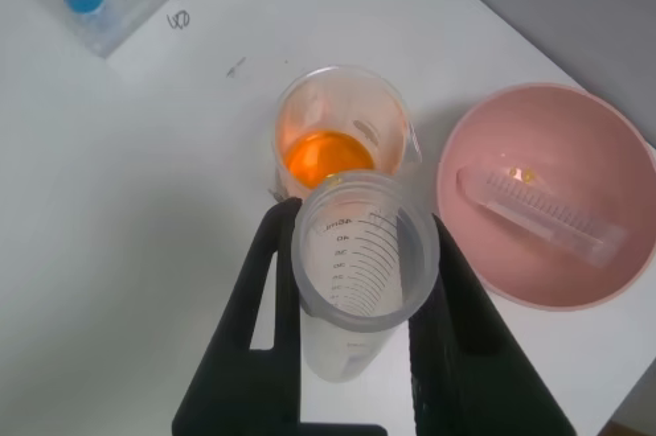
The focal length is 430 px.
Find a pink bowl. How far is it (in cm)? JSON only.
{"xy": [545, 126], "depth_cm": 31.1}
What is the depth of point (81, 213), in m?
0.329
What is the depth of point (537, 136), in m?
0.319
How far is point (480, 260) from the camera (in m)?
0.322
